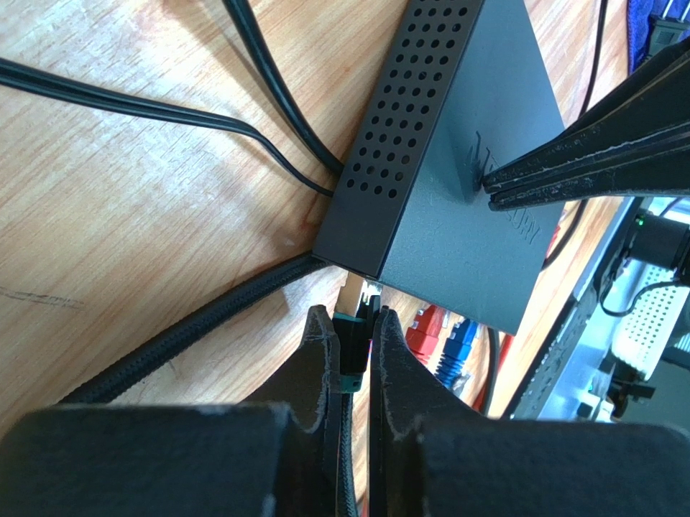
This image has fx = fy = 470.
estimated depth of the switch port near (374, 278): 13 cm
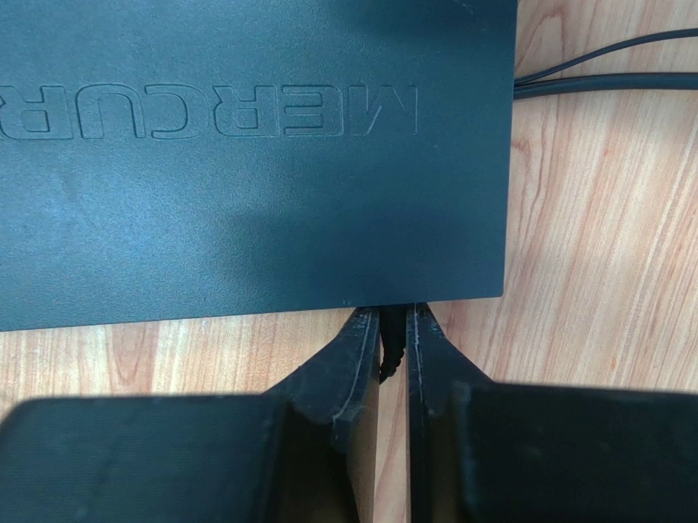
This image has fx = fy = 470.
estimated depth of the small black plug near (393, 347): 13 cm
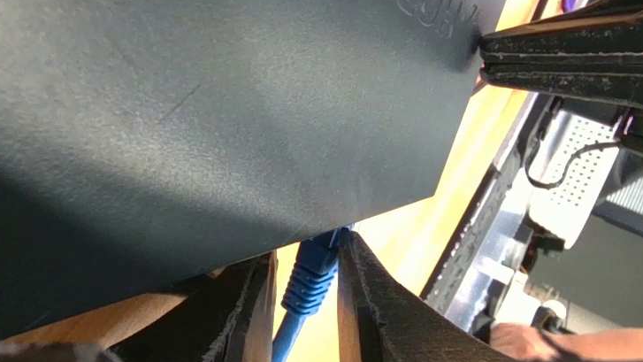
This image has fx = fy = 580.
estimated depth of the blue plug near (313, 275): 15 cm
